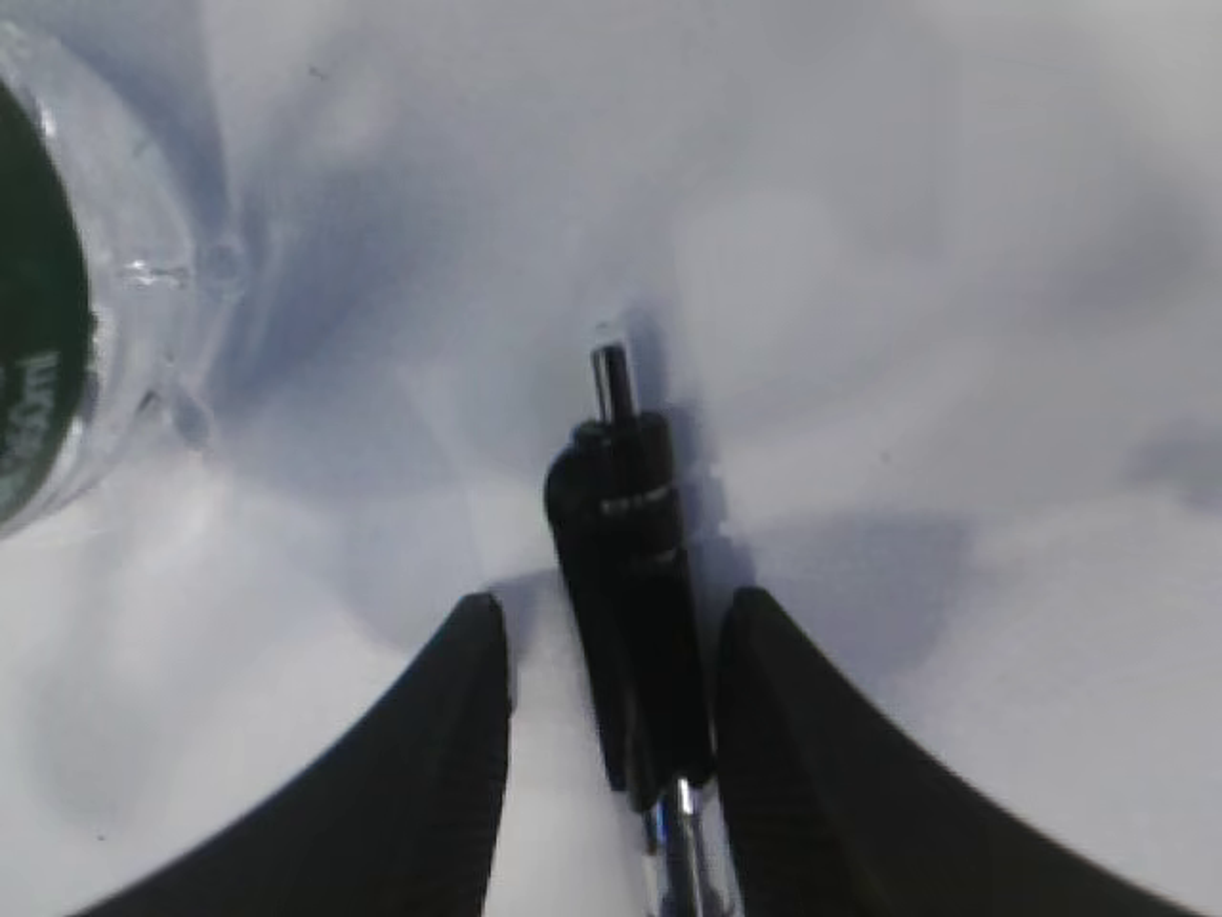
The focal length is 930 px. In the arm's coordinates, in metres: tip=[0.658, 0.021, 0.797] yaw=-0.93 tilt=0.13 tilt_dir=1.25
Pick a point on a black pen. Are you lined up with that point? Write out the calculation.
Black pen: at (631, 556)
Where the gripper would land: (606, 619)
Offset right in the picture ≈ 0.003 m
Offset up in the picture ≈ 0.013 m
Picture right, in the arm's axes = (cos(yaw), sin(yaw)) = (cos(-0.93), sin(-0.93)) = (0.598, -0.802)
Picture up, in the arm's axes = (-sin(yaw), cos(yaw)) = (0.802, 0.598)
Move = offset right × picture right + offset up × picture up = 0.003 × (0.598, -0.802) + 0.013 × (0.802, 0.598) = (0.012, 0.005) m
Goal = tip + move = (0.658, 0.021) + (0.012, 0.005) = (0.670, 0.026) m
Length of the move = √(0.012² + 0.005²) = 0.013 m
Lined up (within 0.02 m)? 0.013 < 0.02, so yes
